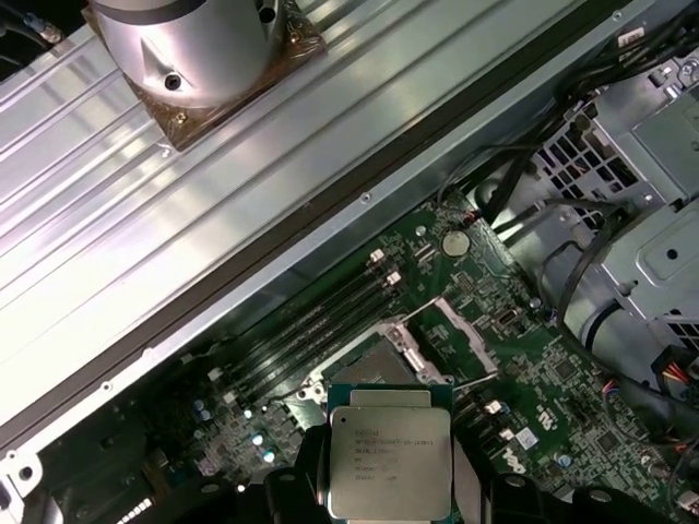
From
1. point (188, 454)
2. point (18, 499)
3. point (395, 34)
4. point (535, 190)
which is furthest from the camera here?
point (395, 34)

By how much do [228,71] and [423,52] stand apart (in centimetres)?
16.4

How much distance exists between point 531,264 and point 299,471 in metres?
0.28

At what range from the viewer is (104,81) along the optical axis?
15.12 inches

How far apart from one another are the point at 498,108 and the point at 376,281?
0.546 feet

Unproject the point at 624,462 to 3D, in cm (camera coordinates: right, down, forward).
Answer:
(20.0, 13.9, 30.9)

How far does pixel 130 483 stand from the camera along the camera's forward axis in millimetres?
263

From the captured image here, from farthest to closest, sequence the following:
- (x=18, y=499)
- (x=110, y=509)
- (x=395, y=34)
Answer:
(x=395, y=34), (x=110, y=509), (x=18, y=499)

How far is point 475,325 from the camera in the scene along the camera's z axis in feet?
1.06

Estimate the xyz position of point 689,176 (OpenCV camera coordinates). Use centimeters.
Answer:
(19.7, -5.4, 24.5)

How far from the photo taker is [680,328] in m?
0.31

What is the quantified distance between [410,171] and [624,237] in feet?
0.48

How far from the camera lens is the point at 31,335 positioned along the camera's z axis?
1.198 ft

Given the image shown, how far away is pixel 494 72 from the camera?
18.8 cm

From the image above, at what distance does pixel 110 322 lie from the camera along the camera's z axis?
1.186 ft

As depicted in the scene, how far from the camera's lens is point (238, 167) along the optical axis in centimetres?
36.9

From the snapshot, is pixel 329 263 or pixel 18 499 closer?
pixel 18 499

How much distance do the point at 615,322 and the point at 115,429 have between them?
1.175ft

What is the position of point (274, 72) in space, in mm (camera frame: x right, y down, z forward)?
(-62, -168, 366)

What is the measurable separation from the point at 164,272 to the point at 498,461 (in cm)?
30.3

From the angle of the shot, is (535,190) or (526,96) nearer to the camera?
(526,96)

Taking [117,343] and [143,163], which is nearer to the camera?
[117,343]

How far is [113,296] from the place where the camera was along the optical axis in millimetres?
364
